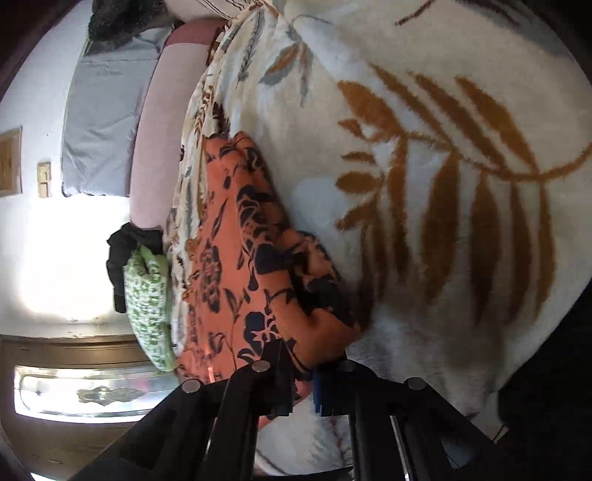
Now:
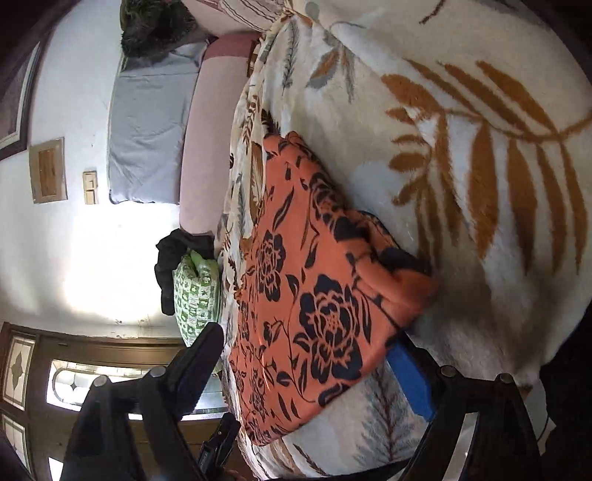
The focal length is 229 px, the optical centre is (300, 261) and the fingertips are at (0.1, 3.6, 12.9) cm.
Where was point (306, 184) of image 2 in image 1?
[236, 198]
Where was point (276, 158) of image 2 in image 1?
[217, 164]
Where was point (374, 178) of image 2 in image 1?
[318, 195]
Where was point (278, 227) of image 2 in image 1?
[215, 238]
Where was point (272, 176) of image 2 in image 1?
[213, 181]
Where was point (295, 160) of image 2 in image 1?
[233, 169]
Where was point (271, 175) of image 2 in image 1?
[212, 179]
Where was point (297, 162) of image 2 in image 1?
[233, 172]
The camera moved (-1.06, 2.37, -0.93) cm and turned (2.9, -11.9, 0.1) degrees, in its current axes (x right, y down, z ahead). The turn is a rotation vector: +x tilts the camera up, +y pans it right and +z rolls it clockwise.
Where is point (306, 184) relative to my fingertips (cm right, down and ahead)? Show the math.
In image 1: (236, 198)
Lens distortion: small
With the camera's turn undone = (236, 198) rotated by (-2.9, 11.9, -0.1) degrees = (286, 212)
Disparity in y = 212 - 184 = 28 px
Pixels from centre = 212 - 261 = -49 px
Depth = (focal length · move down - pixels from centre · move ahead) / disparity = (229 · 2.37 - (-49) · (-0.93)) / 28 = (542.73 - 45.57) / 28 = 497.16 / 28 = 17.8 cm
Right of the camera ≈ 0.5 cm
Down from the camera ≈ -6.3 cm
From the fingertips = (right, down, depth) - fingertips = (0.5, -6.3, 17.8) - (0.1, 3.6, 12.9) = (0.4, -9.9, 4.9) cm
Between the fingers? no
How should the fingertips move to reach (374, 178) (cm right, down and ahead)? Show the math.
In image 1: (318, 195)
Lens distortion: too large to triangulate
Estimated depth ≈ 14.2 cm
Right of the camera ≈ 5.0 cm
Down from the camera ≈ -5.6 cm
From the fingertips = (right, down, depth) - fingertips = (5.0, -5.6, 14.2) - (0.1, 3.6, 12.9) = (4.9, -9.2, 1.3) cm
Between the fingers? no
